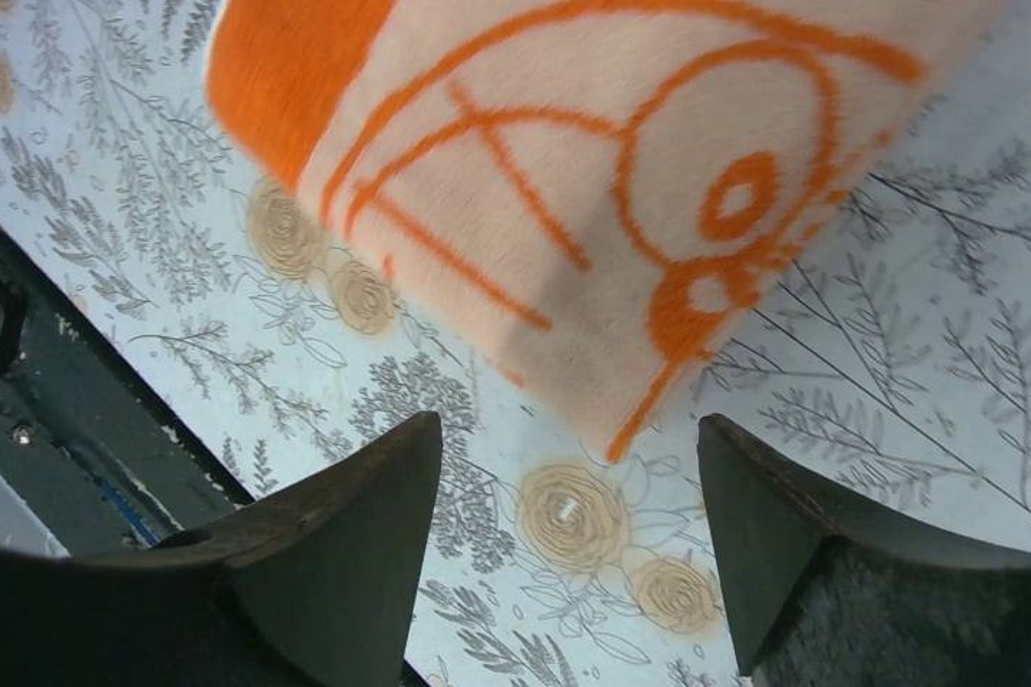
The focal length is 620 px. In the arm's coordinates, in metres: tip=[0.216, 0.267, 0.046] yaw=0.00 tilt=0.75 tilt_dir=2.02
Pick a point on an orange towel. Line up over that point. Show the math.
Orange towel: pixel (584, 158)
Spot straight below the gripper: (620, 381)
Gap right in the picture ~ -0.009 m
Gap up in the picture ~ 0.063 m
Picture right, in the arm's axes = (cos(yaw), sin(yaw)) = (cos(0.00), sin(0.00)) = (1.000, 0.000)
Picture up, in the arm's axes = (-sin(yaw), cos(yaw)) = (0.000, 1.000)
Move = gap right * picture right + gap up * picture up = -0.009 * (1.000, 0.000) + 0.063 * (0.000, 1.000) = (-0.009, 0.063) m
New position = tip + move = (0.216, 0.267) + (-0.009, 0.063) = (0.207, 0.330) m
Length of the move = sqrt((-0.009)**2 + 0.063**2) = 0.064 m
Lined up to begin with (within 0.02 m)? 0.064 >= 0.02, so no
